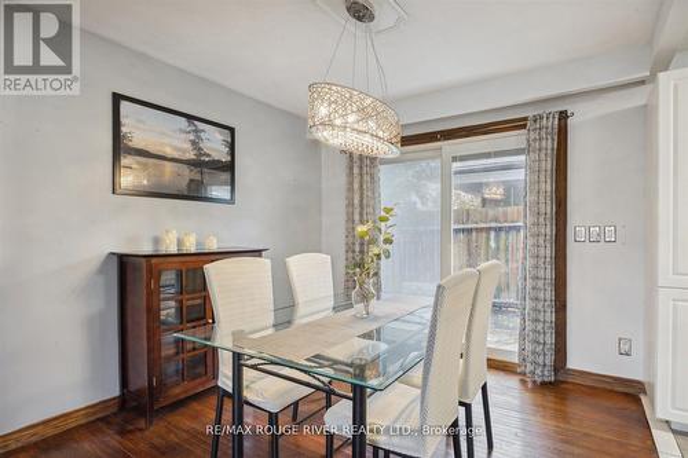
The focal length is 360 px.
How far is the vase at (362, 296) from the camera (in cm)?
223.2
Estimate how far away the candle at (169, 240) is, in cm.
271.9
